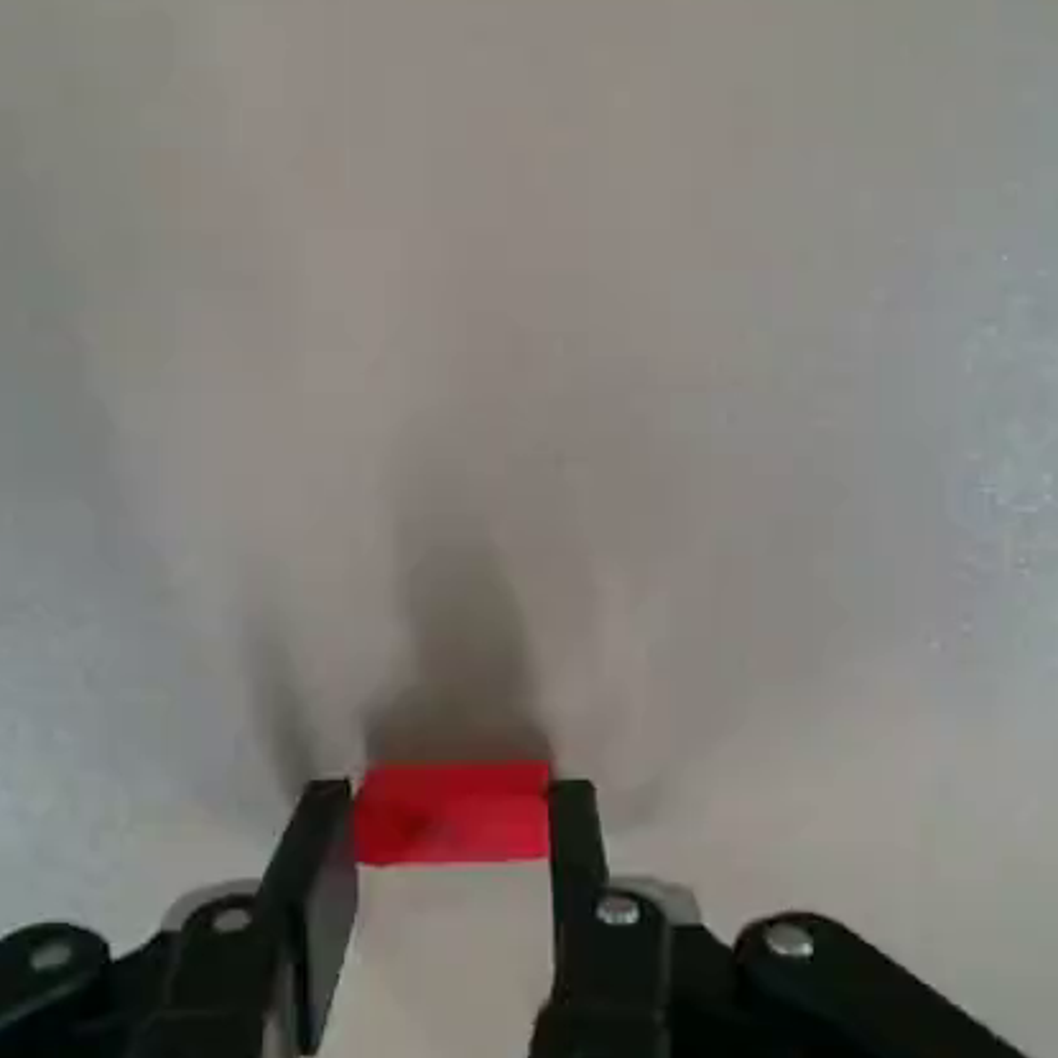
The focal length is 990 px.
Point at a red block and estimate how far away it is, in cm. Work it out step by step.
Position in the image: (419, 811)
Edges: (451, 767), (453, 863)
Apparent span = sqrt((453 - 451)**2 + (863 - 767)**2) = 96 px
Physical span ~ 1.5 cm
Depth = focal length * physical span / apparent span = 990 * 1.5 / 96 = 15.5 cm
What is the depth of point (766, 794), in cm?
16.4
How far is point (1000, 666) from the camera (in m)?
0.159
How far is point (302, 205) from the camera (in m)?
0.150
